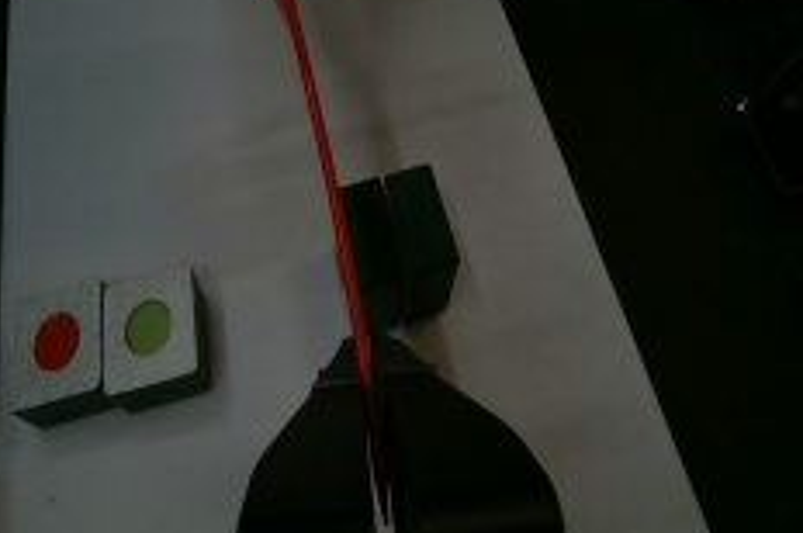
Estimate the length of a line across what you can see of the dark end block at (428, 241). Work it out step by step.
Real size ≈ 2.0 cm
Edges: (400, 245), (452, 239)
Size in the image = √((452 - 400)² + (245 - 239)²) = 52 px
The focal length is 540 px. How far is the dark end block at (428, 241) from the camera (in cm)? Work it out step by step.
Depth = focal length × real size / size in the image = 540 × 2.0 / 52 = 20.8 cm
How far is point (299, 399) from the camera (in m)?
0.23
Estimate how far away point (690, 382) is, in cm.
22.6
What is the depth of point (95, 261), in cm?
24.7
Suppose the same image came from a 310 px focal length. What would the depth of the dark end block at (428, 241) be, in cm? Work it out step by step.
Depth = focal length × real size / size in the image = 310 × 2.0 / 52 = 11.9 cm
